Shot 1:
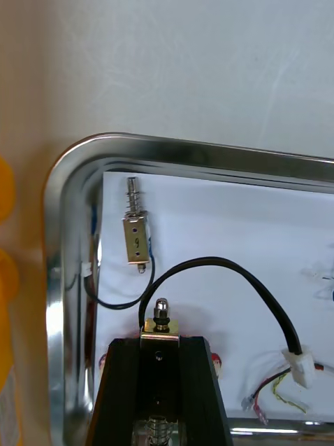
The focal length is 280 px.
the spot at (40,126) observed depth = 15.2 cm
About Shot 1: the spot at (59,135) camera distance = 15.5 cm
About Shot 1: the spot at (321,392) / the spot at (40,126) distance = 30.3 cm
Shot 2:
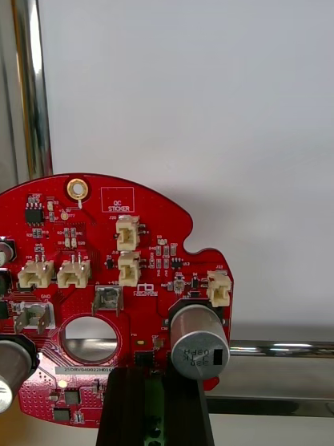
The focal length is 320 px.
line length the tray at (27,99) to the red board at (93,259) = 8.2 cm
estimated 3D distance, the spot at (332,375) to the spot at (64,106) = 18.6 cm
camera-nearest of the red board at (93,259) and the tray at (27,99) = the red board
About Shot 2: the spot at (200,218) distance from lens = 15.3 cm
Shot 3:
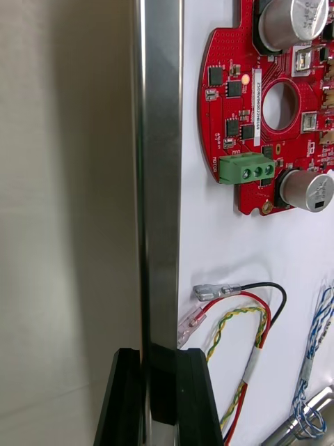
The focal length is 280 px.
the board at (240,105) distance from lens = 13.2 cm
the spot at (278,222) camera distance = 17.2 cm
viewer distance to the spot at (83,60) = 9.8 cm
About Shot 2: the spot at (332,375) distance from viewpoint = 16.3 cm
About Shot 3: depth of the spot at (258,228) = 16.6 cm
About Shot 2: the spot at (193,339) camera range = 8.6 cm
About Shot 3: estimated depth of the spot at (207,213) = 14.5 cm
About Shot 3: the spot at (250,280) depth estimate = 17.7 cm
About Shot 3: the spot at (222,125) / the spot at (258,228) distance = 6.7 cm
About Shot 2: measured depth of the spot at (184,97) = 13.8 cm
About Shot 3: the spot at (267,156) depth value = 14.7 cm
